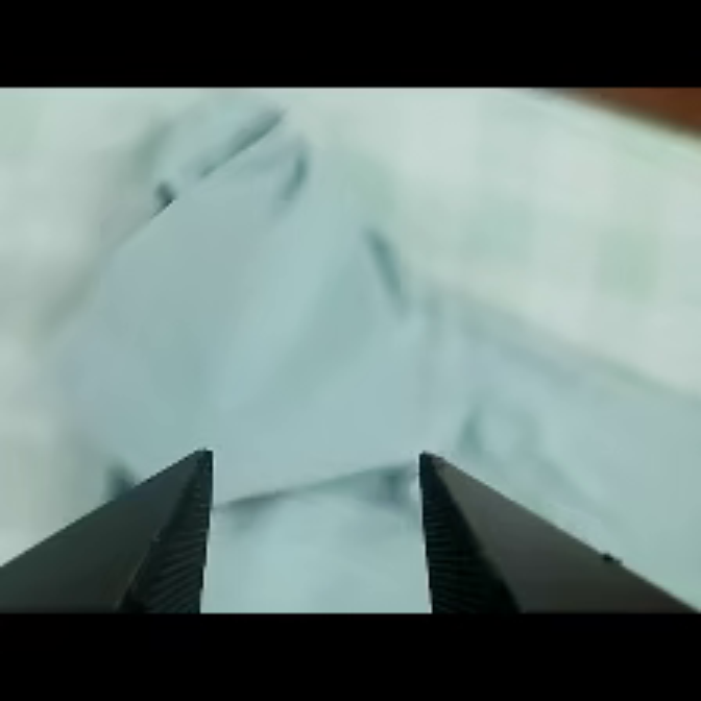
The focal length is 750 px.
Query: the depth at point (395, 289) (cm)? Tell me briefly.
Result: The depth is 35.3 cm.
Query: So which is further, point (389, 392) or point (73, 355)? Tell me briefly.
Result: Probably point (389, 392).
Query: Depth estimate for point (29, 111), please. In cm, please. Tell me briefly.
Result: It's 29.1 cm away.
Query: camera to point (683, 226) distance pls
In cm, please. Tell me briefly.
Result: About 40.6 cm from the camera.
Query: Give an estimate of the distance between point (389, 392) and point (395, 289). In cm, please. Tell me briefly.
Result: Somewhere around 4.9 cm.
